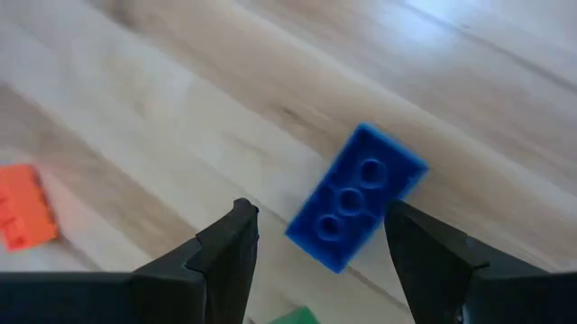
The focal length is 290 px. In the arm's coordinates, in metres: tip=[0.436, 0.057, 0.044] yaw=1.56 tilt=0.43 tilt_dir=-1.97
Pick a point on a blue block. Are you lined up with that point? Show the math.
Blue block: at (355, 209)
Going straight down, the gripper lands at: (337, 197)
Gap right in the image ≈ 0.007 m
Gap up in the image ≈ -0.005 m
Image right, in the arm's axes = (cos(yaw), sin(yaw)) = (cos(1.56), sin(1.56)) = (0.011, 1.000)
Image up, in the arm's axes = (-sin(yaw), cos(yaw)) = (-1.000, 0.011)
Move = gap right × image right + gap up × image up = 0.007 × (0.011, 1.000) + (-0.005) × (-1.000, 0.011) = (0.005, 0.007) m
New position = tip + move = (0.436, 0.057) + (0.005, 0.007) = (0.441, 0.064) m
Distance to move = √(0.005² + 0.007²) = 0.009 m
Lined up (within 0.02 m)? 0.009 < 0.02, so yes
